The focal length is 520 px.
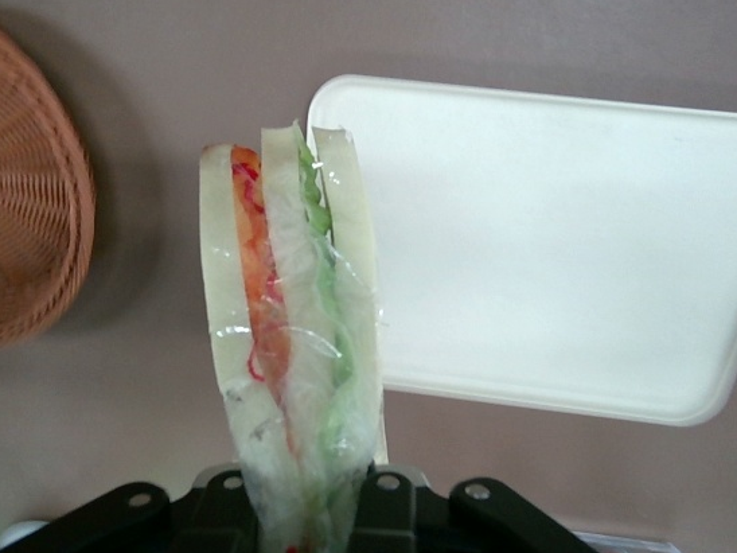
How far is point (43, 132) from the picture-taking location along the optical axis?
421mm

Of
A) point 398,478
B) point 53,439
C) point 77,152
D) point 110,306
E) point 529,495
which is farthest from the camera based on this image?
point 53,439

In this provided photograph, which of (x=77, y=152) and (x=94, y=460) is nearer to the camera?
(x=77, y=152)

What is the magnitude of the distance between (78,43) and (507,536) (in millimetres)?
467

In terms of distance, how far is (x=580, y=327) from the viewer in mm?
453

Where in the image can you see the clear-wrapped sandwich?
(287,333)

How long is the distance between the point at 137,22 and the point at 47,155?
13.5 cm

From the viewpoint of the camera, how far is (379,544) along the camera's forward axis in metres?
0.09

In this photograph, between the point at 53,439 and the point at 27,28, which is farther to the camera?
the point at 53,439

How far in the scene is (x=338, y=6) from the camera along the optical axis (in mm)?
384

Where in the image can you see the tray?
(569, 241)

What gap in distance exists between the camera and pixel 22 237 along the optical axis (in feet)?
1.50

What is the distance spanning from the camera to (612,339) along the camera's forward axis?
17.87 inches

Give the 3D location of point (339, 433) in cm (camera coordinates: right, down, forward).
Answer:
(-0.7, 3.9, 12.9)

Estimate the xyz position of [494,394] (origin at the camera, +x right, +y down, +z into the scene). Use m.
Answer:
(0.116, 0.109, 0.484)

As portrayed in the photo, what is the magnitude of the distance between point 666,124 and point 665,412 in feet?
0.83

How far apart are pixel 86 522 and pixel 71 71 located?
42.5 cm

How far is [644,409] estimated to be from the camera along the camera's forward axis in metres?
0.48

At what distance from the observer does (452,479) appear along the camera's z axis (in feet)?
1.72
